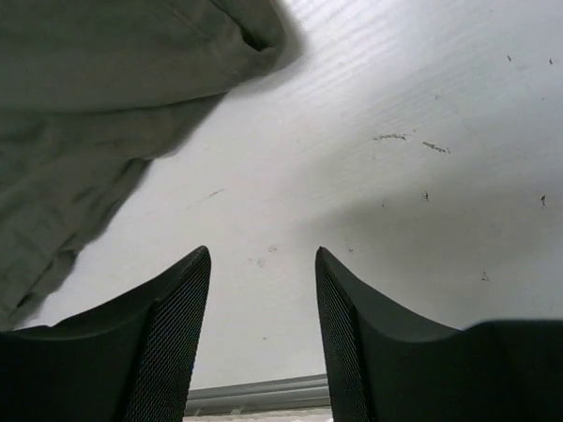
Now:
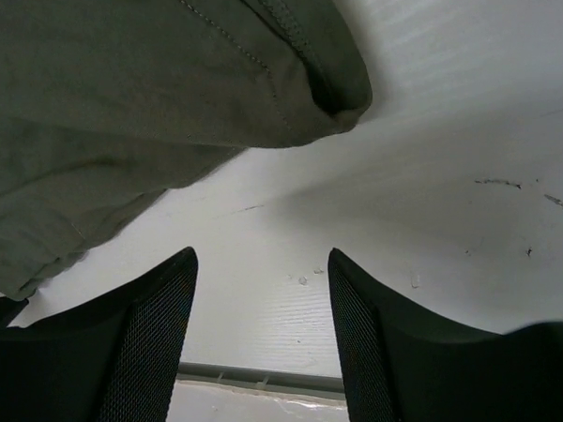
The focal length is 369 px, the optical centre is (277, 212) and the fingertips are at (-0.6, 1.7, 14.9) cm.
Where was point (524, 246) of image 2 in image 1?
[421, 191]
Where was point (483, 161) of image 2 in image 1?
[375, 121]
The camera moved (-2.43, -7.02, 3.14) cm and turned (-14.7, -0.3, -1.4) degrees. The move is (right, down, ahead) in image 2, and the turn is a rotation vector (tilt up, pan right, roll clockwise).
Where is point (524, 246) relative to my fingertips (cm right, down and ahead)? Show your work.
In image 1: (421, 191)
Lens distortion: small
Corrected for the turn = (421, 191) rotated by (14.7, 0.3, 1.4) degrees = (432, 96)
Shift in y = 96 - 246 = -150 px
Pixels from centre = 96 - 212 = -116 px
Depth = (focal length × move down - pixels from centre × move ahead) / shift = (369 × (-7.02) - (-116) × 3.14) / (-150) = (-2590.38 - (-364.24)) / (-150) = -2226.14 / (-150) = 14.8 cm
Right of the camera = (x - centre x) × depth / focal length = (524 - 277) × 14.8 / 369 = 9.9 cm
Down from the camera = (y - centre y) × depth / focal length = (246 - 212) × 14.8 / 369 = 1.4 cm
From the fingertips = (right, down, depth) - fingertips = (9.9, 1.4, 14.8) - (-0.6, 1.7, 14.9) = (10.5, -0.3, -0.1) cm
Between the fingers? no
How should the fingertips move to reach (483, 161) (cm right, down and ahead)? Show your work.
In image 1: (375, 121)
Lens distortion: small
Corrected for the turn = (375, 121) rotated by (14.7, 0.3, 1.4) degrees = (391, 14)
Shift in y = 14 - 161 = -147 px
Pixels from centre = 14 - 212 = -198 px
Depth = (focal length × move down - pixels from centre × move ahead) / shift = (369 × (-7.02) - (-198) × 3.14) / (-147) = (-2590.38 - (-621.72)) / (-147) = -1968.66 / (-147) = 13.4 cm
Right of the camera = (x - centre x) × depth / focal length = (483 - 277) × 13.4 / 369 = 7.5 cm
Down from the camera = (y - centre y) × depth / focal length = (161 - 212) × 13.4 / 369 = -1.9 cm
From the fingertips = (right, down, depth) - fingertips = (7.5, -1.9, 13.4) - (-0.6, 1.7, 14.9) = (8.1, -3.6, -1.5) cm
Between the fingers? no
